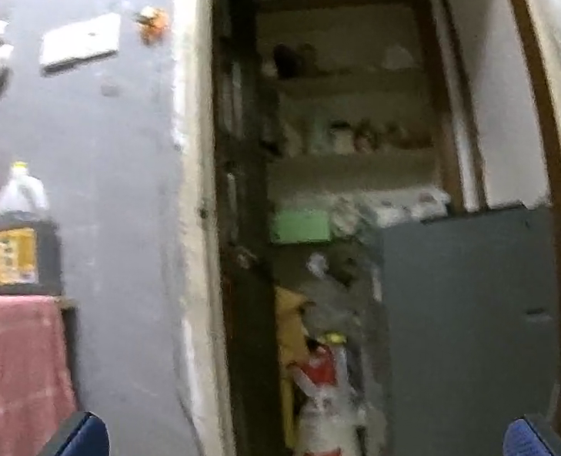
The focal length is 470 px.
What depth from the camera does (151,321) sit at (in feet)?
2.568

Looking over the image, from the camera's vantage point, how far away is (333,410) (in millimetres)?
1605

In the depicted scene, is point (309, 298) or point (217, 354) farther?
point (309, 298)

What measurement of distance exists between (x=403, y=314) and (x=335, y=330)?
70.8 centimetres

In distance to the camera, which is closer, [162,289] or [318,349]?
[162,289]

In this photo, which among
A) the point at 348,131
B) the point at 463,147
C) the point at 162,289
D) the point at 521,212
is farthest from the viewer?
the point at 348,131

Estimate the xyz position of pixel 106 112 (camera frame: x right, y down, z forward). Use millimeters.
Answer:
(-325, -222, 830)

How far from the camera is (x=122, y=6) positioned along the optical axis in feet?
2.804

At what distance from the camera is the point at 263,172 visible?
1721 millimetres

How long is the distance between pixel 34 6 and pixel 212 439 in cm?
98.3

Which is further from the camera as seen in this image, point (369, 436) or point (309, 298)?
point (309, 298)

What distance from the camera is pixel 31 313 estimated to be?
643mm

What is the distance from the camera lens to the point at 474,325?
1077 mm

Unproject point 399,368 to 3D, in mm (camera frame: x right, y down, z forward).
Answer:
(286, 334, 1075)

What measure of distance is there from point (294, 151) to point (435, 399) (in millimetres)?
1341

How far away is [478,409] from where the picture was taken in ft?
3.449

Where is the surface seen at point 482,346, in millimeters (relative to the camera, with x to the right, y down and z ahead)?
(499, 285, 1070)

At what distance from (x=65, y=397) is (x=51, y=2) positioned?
2.671 ft

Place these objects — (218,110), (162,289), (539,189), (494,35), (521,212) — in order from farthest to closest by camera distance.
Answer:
(494,35)
(539,189)
(521,212)
(218,110)
(162,289)

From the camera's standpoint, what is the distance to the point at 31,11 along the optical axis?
2.885ft

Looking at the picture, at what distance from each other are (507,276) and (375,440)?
654 mm

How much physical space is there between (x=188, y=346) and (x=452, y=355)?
0.656 meters

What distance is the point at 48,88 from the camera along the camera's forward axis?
33.42 inches
